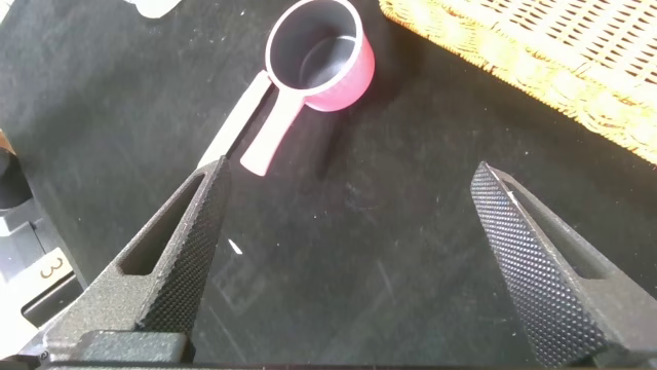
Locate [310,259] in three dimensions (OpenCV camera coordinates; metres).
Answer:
(-0.014, 0.065, 0.305)

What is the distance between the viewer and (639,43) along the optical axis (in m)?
0.22

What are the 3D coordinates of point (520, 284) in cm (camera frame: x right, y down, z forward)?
(5.5, 2.7, 9.4)

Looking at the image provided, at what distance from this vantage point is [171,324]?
8.6 centimetres

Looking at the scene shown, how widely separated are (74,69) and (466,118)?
557 millimetres

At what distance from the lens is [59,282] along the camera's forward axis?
0.48 m

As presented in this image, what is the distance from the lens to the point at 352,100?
12.04 inches

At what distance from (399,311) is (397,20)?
0.832 feet

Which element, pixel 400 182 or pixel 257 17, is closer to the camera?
pixel 400 182

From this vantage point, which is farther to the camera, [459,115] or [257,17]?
[257,17]

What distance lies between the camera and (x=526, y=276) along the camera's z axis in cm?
9.1

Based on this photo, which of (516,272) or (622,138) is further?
(622,138)

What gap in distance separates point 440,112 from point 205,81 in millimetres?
270

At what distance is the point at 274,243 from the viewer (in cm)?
32.3

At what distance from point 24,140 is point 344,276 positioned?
56.5cm

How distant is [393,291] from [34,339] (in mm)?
528

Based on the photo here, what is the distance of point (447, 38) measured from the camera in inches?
10.55

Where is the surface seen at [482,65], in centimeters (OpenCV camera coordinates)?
(12.6, -9.9, 26.5)

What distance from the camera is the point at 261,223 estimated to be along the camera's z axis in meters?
0.33

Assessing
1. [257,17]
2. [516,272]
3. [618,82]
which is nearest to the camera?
[516,272]

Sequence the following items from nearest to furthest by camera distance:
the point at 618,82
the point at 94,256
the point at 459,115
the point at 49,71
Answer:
1. the point at 618,82
2. the point at 459,115
3. the point at 94,256
4. the point at 49,71

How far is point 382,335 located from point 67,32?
633mm

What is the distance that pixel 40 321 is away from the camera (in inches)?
18.65
